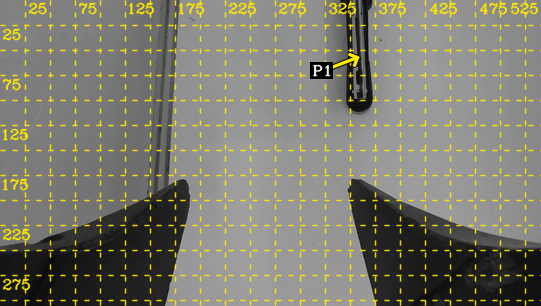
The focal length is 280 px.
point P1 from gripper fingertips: 22.3cm
